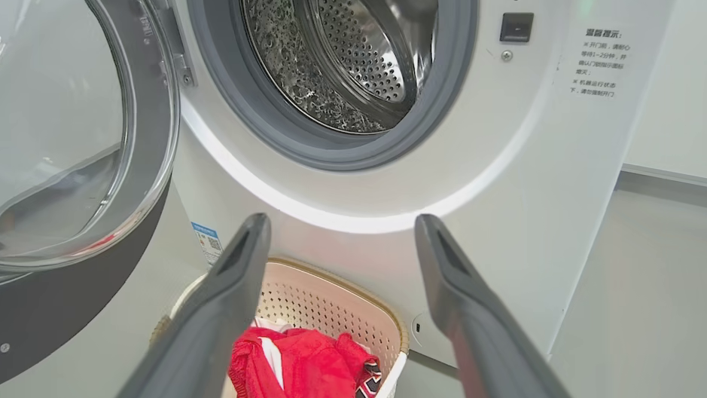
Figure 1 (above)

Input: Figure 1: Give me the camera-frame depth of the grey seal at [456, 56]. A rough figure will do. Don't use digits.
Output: thirty-three centimetres
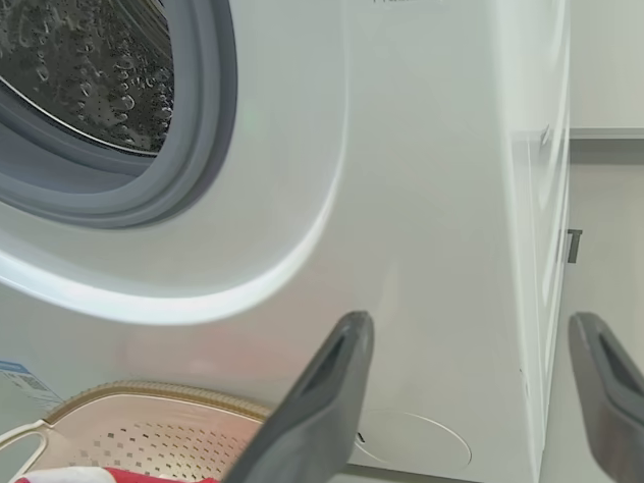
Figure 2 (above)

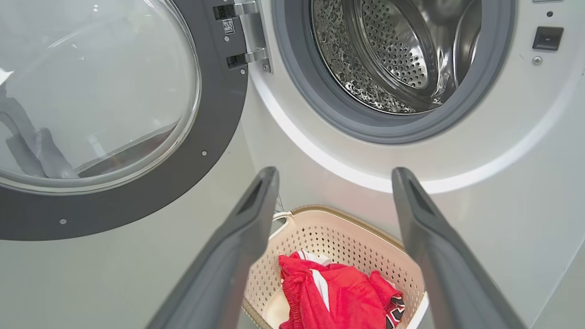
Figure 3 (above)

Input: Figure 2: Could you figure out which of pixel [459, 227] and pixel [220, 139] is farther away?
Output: pixel [220, 139]
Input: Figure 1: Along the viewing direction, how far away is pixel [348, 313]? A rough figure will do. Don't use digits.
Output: fifty-two centimetres
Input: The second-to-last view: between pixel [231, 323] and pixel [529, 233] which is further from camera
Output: pixel [231, 323]
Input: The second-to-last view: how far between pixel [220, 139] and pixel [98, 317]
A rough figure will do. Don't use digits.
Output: twenty-two centimetres
